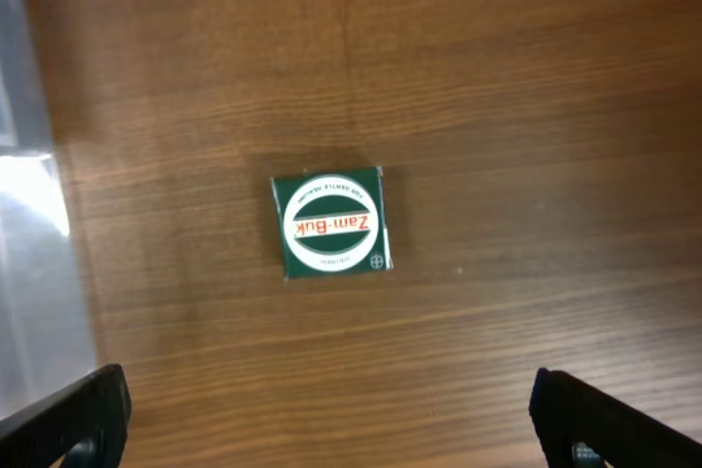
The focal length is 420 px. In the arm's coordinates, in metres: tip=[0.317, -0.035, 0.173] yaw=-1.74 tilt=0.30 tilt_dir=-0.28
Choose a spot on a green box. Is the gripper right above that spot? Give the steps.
Green box: pixel (328, 202)
Where the gripper would land: (332, 256)
Error right in the picture ≈ -0.002 m
Error up in the picture ≈ 0.032 m
Picture right, in the arm's axes = (cos(yaw), sin(yaw)) = (cos(-1.74), sin(-1.74)) = (-0.168, -0.986)
Picture up, in the arm's axes = (-sin(yaw), cos(yaw)) = (0.986, -0.168)
Move = error right × picture right + error up × picture up = -0.002 × (-0.168, -0.986) + 0.032 × (0.986, -0.168) = (0.032, -0.003) m
Goal = tip + move = (0.317, -0.035) + (0.032, -0.003) = (0.349, -0.038) m
Length of the move = √(0.032² + (-0.003)²) = 0.032 m
Lined up (within 0.02 m)? 0.032 ≥ 0.02, so no
